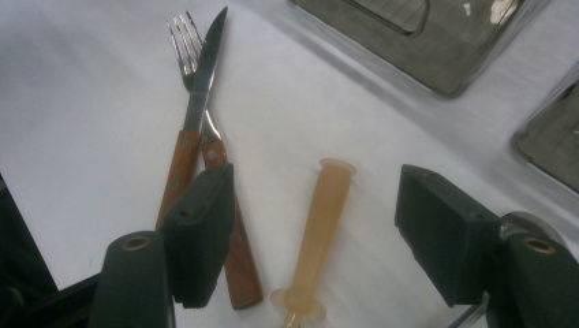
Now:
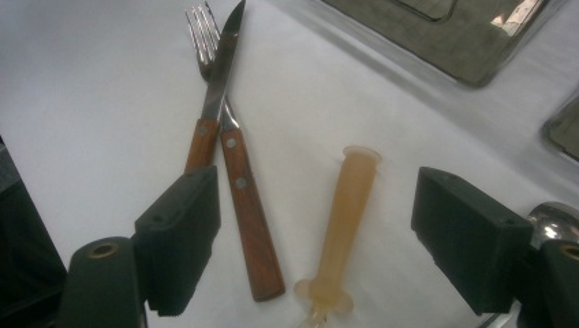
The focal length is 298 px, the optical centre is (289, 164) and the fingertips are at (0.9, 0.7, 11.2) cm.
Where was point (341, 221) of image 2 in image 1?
[316, 231]
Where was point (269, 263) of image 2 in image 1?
[248, 272]
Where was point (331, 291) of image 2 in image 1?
[304, 300]
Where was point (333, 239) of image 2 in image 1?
[308, 249]
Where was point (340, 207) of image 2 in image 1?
[315, 217]
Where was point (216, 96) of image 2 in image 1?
[198, 106]
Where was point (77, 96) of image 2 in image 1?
[62, 105]
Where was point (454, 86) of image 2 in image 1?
[429, 96]
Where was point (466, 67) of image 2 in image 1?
[441, 78]
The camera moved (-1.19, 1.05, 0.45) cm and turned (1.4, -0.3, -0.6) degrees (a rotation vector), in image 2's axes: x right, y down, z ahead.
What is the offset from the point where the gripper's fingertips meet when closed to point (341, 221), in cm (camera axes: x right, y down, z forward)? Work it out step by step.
Match in image 1: (316, 231)
Lens distortion: small
Corrected for the turn = (316, 231) rotated by (-1.4, 0.3, 0.6) degrees = (317, 239)
Shift in x = 317 - 341 = -24 px
Pixels from centre = 317 - 289 = 28 px
Depth = (focal length * move right - pixels from centre * move ahead) / shift = (298 * (-1.19) - 28 * 0.45) / (-24) = (-354.62 - 12.6) / (-24) = -367.22 / (-24) = 15.3 cm
Right of the camera = (x - centre x) * depth / focal length = (341 - 289) * 15.3 / 298 = 2.7 cm
Down from the camera = (y - centre y) * depth / focal length = (221 - 164) * 15.3 / 298 = 2.9 cm
From the fingertips = (right, down, depth) - fingertips = (2.7, 2.9, 15.3) - (0.9, 0.7, 11.2) = (1.8, 2.2, 4.1) cm
If I closed now, would that point be between the fingertips? no
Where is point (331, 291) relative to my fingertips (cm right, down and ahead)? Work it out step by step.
Match in image 1: (304, 300)
Lens distortion: small
Corrected for the turn = (304, 300) rotated by (-1.4, 0.3, 0.6) degrees = (304, 309)
Shift in x = 304 - 331 = -27 px
Pixels from centre = 304 - 289 = 15 px
Depth = (focal length * move right - pixels from centre * move ahead) / shift = (298 * (-1.19) - 15 * 0.45) / (-27) = (-354.62 - 6.75) / (-27) = -361.37 / (-27) = 13.4 cm
Right of the camera = (x - centre x) * depth / focal length = (331 - 289) * 13.4 / 298 = 1.9 cm
Down from the camera = (y - centre y) * depth / focal length = (291 - 164) * 13.4 / 298 = 5.7 cm
From the fingertips = (right, down, depth) - fingertips = (1.9, 5.7, 13.4) - (0.9, 0.7, 11.2) = (1.0, 5.0, 2.2) cm
If I closed now, would that point be between the fingertips? no
